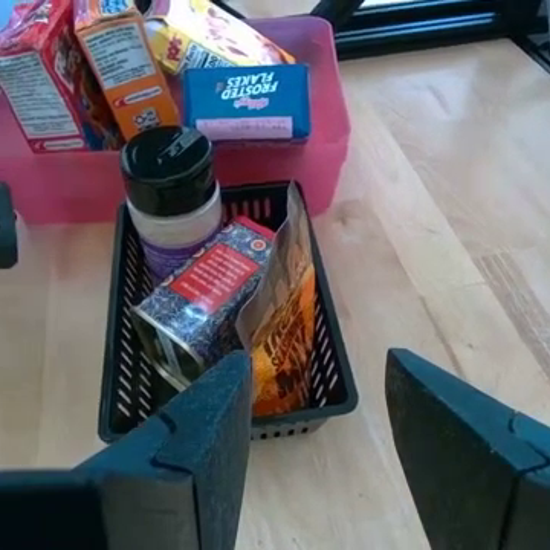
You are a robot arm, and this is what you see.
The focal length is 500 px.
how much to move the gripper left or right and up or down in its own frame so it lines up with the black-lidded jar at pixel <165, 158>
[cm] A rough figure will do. Left by 6 cm and up by 3 cm
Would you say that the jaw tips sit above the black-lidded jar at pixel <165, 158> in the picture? No
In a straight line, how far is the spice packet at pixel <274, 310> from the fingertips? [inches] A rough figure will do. 3 in
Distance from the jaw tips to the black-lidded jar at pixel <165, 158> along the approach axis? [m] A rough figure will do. 0.14 m
